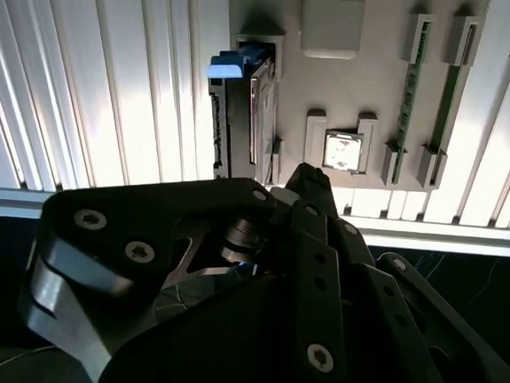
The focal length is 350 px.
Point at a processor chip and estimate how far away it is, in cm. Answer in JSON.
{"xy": [341, 146], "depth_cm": 33.0}
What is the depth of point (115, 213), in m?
0.079
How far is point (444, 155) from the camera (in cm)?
31.6
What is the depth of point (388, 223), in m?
0.387
